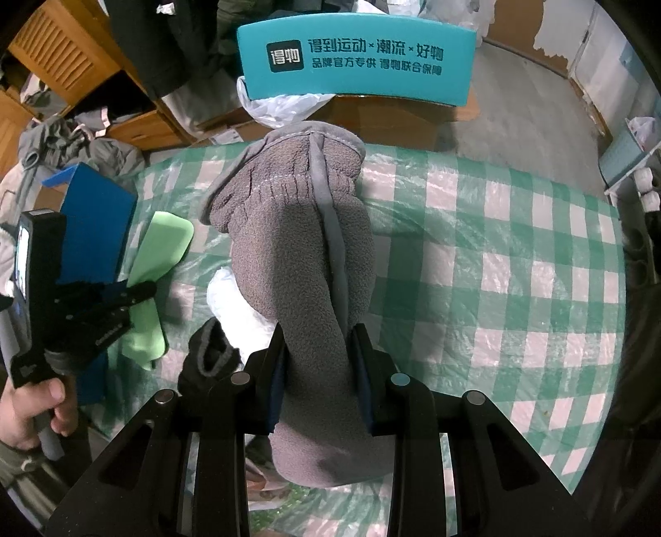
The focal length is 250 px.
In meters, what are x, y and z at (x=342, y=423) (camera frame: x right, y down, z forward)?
(0.009, 0.065, 0.092)

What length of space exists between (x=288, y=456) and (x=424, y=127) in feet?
1.627

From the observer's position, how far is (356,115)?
0.369 m

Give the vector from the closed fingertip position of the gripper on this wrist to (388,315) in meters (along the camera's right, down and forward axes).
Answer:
(0.056, 0.005, 0.078)

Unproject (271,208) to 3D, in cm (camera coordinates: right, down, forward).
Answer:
(-2.0, -2.4, 10.1)

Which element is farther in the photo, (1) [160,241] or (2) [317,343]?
(1) [160,241]

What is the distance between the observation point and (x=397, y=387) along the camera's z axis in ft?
0.231

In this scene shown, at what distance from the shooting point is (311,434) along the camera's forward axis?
94 millimetres

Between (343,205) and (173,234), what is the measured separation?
0.206 metres

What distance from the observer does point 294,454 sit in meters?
0.097

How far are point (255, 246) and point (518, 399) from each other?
0.262 meters

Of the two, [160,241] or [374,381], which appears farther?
[160,241]

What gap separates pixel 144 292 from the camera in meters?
0.207

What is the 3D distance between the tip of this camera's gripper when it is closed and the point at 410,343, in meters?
0.107

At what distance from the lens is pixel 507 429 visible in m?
0.046

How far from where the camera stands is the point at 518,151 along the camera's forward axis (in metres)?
0.566

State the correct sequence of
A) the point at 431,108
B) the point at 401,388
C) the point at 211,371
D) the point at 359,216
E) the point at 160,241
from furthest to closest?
1. the point at 431,108
2. the point at 160,241
3. the point at 211,371
4. the point at 359,216
5. the point at 401,388

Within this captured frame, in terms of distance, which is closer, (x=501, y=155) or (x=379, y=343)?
(x=379, y=343)

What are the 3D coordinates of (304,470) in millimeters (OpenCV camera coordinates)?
(-7, 99, 95)

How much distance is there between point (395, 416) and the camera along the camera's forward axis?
63 mm

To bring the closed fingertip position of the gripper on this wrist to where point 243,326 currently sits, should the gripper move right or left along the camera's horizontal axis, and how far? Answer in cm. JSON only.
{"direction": "left", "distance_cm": 5.6}

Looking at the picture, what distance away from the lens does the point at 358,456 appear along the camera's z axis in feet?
0.292

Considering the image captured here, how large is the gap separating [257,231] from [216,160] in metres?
0.202

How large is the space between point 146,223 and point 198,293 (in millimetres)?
126

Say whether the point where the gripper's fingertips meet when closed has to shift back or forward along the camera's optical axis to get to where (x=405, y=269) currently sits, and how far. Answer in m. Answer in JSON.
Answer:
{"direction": "forward", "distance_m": 0.081}

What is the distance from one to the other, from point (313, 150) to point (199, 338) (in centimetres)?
16.5

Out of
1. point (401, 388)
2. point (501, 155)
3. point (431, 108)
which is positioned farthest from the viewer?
point (501, 155)
